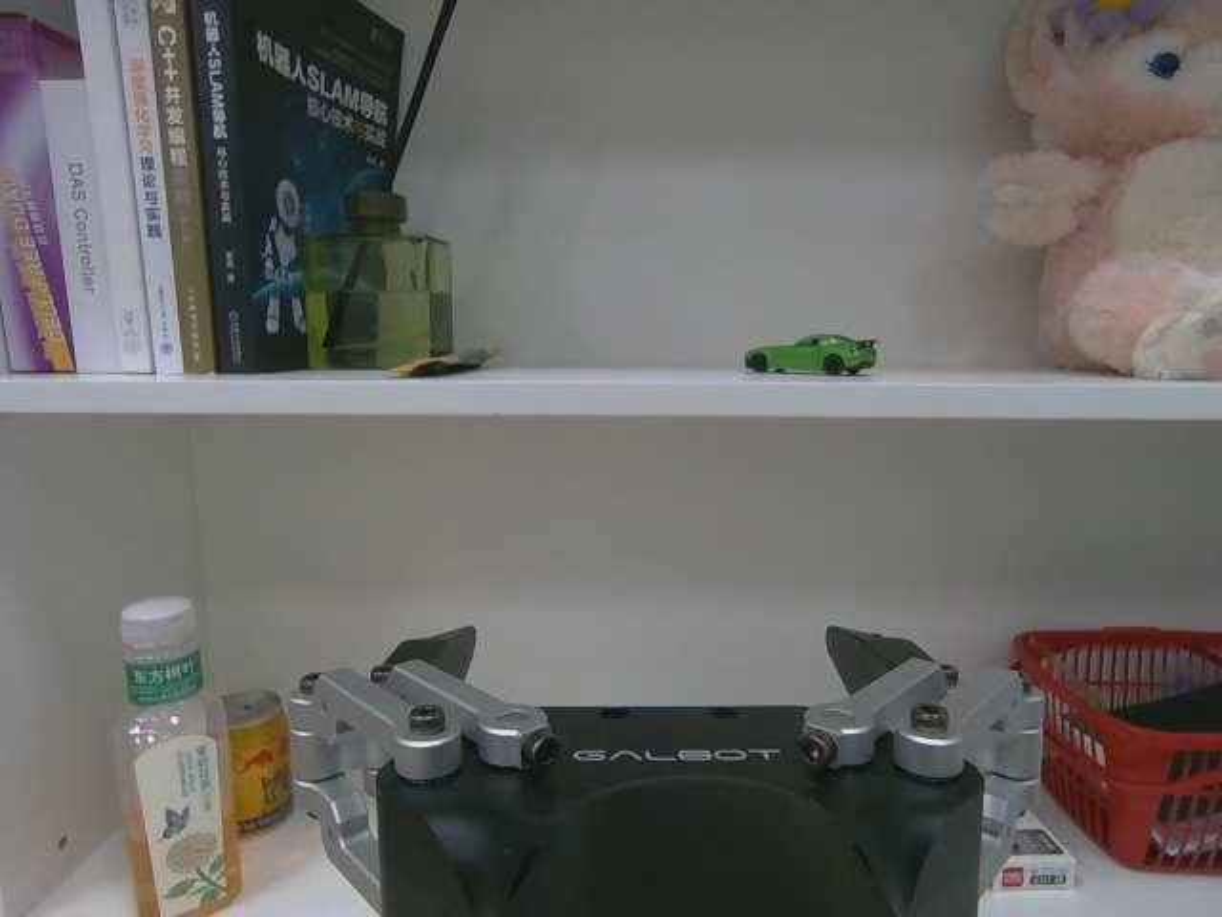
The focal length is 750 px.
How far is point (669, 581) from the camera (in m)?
0.664
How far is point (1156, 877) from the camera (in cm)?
52.0
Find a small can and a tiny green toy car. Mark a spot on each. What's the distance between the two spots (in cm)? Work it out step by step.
Small can: at (254, 759), depth ≈ 55.3 cm
Tiny green toy car: at (816, 352), depth ≈ 45.9 cm
Offset across the image ≈ 48.5 cm
Depth offset = 55.3 − 45.9 = 9.4 cm
Straight-line distance = √(offset across the image² + depth offset²) = √(48.5² + 9.4²) = 49.4 cm
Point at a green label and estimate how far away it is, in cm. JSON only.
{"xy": [165, 679], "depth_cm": 45.4}
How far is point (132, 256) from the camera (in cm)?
44.1
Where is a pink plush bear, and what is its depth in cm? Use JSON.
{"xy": [1117, 182], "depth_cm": 50.5}
